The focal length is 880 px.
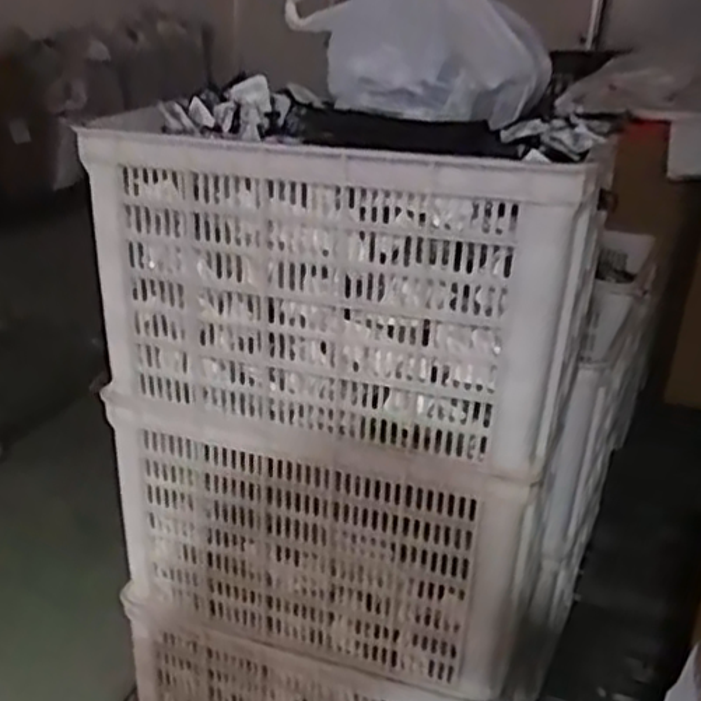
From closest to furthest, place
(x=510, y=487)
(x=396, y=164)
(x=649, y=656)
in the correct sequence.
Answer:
(x=396, y=164) → (x=510, y=487) → (x=649, y=656)

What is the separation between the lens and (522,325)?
0.965 meters

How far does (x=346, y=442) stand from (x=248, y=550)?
0.246m

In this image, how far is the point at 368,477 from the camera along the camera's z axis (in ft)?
3.555

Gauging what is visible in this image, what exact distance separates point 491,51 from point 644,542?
4.499 ft

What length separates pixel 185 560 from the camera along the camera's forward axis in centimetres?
124.1

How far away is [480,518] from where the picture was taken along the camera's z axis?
1.061 metres

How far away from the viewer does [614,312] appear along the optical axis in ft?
5.416

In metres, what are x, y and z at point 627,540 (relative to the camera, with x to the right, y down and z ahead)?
(0.630, 0.439, 2.023)

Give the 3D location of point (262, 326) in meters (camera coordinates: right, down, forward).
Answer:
(-0.108, -0.026, 1.065)

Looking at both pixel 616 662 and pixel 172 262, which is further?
pixel 616 662

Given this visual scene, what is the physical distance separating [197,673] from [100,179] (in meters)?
0.752

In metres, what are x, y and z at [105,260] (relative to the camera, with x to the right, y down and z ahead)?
(-0.314, -0.112, 1.125)

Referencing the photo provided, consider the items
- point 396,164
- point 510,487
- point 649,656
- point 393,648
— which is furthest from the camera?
point 649,656

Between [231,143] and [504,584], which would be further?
[504,584]

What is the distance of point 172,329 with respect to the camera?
3.653 ft

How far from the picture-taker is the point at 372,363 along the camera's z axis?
3.400 feet

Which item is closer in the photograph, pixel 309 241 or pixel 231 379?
pixel 309 241

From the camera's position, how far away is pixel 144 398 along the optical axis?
1.165 metres

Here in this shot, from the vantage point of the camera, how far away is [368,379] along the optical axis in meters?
1.045

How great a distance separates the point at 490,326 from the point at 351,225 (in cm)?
18.5

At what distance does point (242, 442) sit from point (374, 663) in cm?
36.6

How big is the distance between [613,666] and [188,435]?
3.592 feet
